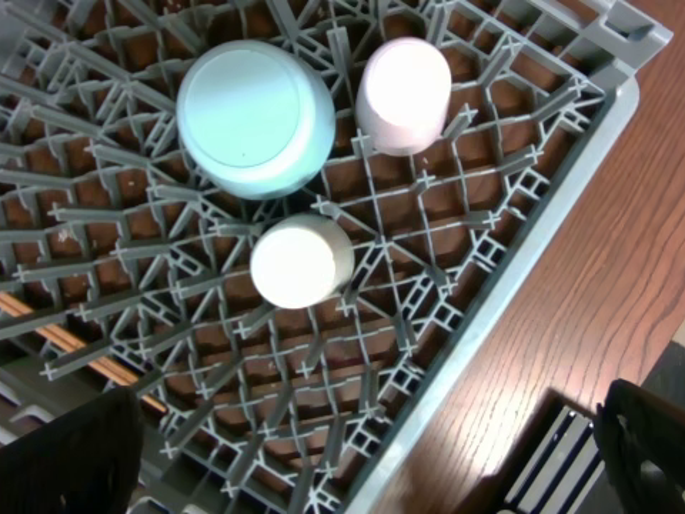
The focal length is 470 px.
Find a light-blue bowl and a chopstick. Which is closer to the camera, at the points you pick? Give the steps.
Light-blue bowl: at (254, 100), depth: about 31.8 cm
Chopstick: at (67, 341), depth: about 41.3 cm
Depths: 31.8 < 41.3
Closer to the camera: light-blue bowl
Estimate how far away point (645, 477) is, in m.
0.08
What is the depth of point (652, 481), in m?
0.08
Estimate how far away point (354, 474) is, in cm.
42.3
